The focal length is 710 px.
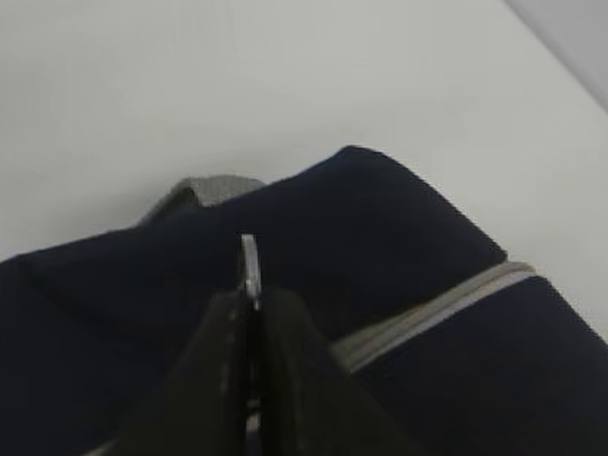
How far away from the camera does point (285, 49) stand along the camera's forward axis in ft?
1.55

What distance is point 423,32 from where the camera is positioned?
489 mm

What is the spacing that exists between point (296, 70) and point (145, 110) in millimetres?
103

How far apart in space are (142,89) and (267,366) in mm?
378

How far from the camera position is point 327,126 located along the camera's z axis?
0.44 meters

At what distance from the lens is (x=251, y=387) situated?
0.343 feet

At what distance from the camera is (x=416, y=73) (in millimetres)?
471

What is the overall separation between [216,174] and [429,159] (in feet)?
0.43

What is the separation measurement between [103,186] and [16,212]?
50 mm

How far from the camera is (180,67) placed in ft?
1.50

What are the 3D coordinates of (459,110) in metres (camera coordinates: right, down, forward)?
(0.099, -0.075, 0.458)

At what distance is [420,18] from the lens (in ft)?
1.63

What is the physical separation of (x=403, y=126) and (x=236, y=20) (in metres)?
0.14

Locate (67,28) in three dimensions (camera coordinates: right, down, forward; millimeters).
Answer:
(-159, -135, 466)

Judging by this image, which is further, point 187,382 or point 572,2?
point 572,2

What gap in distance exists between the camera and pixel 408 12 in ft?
1.63

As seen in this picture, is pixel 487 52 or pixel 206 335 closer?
pixel 206 335

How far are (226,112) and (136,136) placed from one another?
58 mm

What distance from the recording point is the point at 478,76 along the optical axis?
1.553 ft

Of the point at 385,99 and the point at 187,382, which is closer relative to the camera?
the point at 187,382

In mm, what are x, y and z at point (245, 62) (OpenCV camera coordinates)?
(-39, -109, 464)
